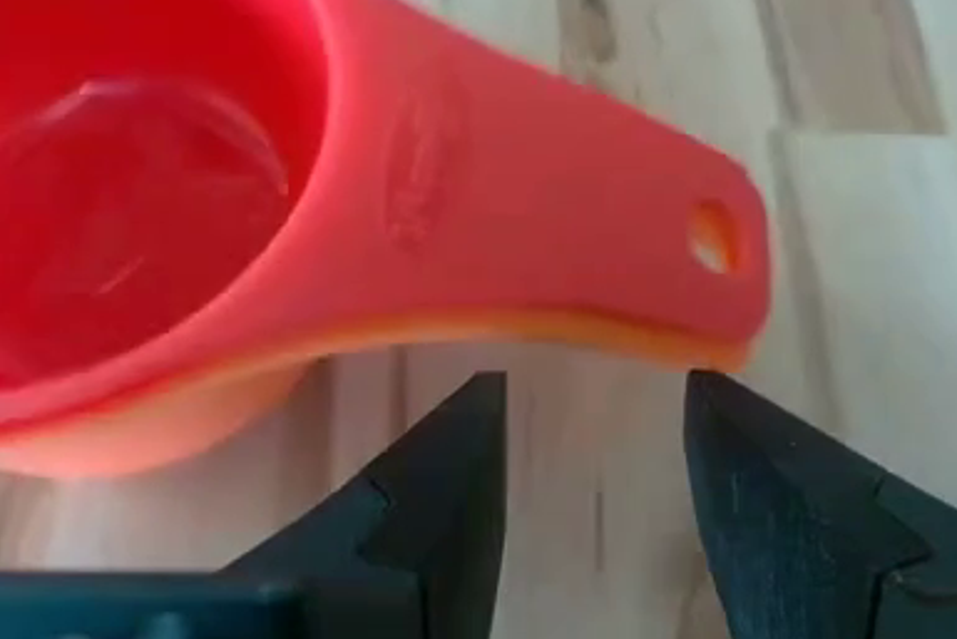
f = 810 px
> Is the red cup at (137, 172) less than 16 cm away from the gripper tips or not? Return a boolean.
True
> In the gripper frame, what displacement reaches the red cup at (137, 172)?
Left by 7.9 cm, up by 2.4 cm, forward by 4.0 cm
